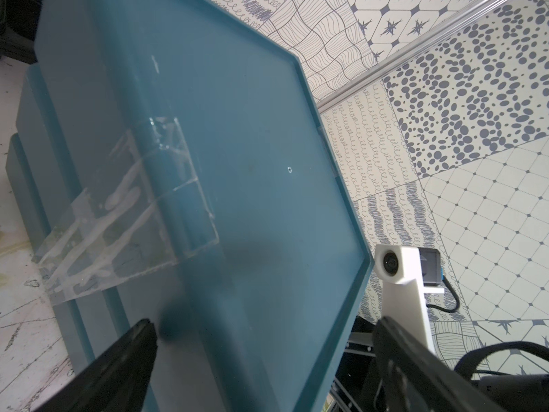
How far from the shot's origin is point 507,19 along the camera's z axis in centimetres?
57.1

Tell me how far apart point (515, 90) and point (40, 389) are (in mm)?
932

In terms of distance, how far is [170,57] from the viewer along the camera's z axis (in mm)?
93

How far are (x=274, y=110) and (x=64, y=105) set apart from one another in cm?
11.6

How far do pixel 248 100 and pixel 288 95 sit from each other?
63 mm

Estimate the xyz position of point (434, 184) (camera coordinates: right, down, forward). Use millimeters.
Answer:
(437, -56, 647)

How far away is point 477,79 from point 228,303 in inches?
32.02

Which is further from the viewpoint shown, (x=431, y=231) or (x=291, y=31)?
(x=431, y=231)

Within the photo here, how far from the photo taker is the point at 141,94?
0.077 metres

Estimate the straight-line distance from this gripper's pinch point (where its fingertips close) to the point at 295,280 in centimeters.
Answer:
3.6

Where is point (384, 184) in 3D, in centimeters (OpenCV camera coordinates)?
(33.8, -6.4, 72.4)

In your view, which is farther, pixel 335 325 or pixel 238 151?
pixel 335 325

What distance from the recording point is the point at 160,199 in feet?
0.250

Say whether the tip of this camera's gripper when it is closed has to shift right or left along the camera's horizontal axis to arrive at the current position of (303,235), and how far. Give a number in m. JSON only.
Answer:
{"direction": "right", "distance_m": 0.021}

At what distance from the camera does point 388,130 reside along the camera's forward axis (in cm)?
72.1

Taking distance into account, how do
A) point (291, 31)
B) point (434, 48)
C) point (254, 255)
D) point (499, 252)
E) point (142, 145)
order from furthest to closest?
1. point (434, 48)
2. point (499, 252)
3. point (291, 31)
4. point (254, 255)
5. point (142, 145)

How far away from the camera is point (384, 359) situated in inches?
3.72

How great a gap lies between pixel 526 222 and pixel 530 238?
0.035m

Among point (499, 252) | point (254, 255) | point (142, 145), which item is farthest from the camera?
point (499, 252)

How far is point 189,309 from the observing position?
7.8 centimetres

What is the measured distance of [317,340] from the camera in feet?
0.425

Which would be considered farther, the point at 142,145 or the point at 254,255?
the point at 254,255

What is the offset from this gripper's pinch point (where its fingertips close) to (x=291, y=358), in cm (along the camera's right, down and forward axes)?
(1.1, 1.7, 1.1)

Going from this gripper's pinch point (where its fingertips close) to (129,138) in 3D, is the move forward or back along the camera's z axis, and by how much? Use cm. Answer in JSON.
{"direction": "back", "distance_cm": 1.7}

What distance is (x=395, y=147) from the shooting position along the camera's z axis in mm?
709

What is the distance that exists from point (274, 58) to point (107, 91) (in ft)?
0.459

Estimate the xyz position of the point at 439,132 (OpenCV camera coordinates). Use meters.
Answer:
(0.449, -0.189, 0.643)
